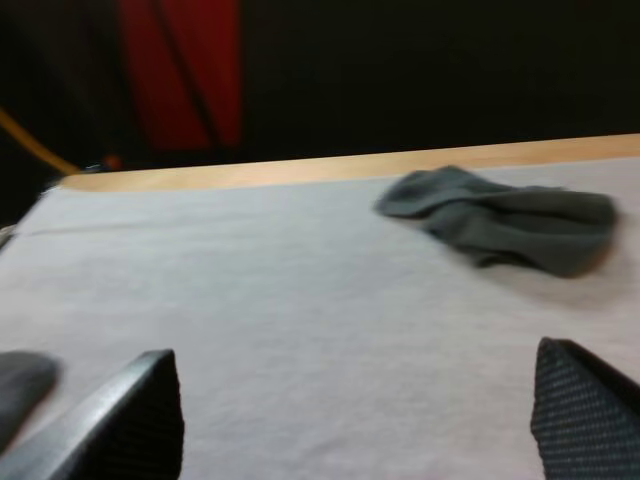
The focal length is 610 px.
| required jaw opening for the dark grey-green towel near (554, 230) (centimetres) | 8.7 |
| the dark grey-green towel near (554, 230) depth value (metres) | 0.593 |
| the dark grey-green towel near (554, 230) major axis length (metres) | 0.254 |
